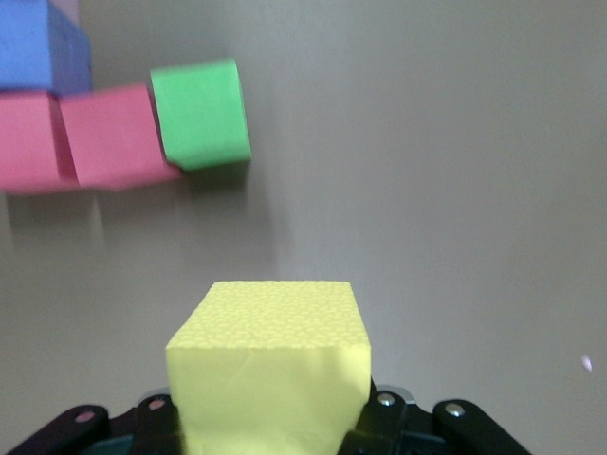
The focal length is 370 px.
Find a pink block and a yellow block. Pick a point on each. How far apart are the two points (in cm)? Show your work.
Pink block: pixel (110, 125), depth ≈ 25.1 cm
Yellow block: pixel (268, 362), depth ≈ 10.7 cm
Gap across the image ≈ 16.6 cm
Depth gap = 25.1 - 10.7 = 14.4 cm
Total distance = sqrt(gap across the image^2 + depth gap^2) = sqrt(16.6^2 + 14.4^2) = 22.0 cm
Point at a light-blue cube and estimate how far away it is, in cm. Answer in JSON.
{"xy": [45, 51], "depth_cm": 24.4}
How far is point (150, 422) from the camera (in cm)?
10.3
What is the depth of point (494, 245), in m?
0.350
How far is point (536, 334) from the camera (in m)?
0.360
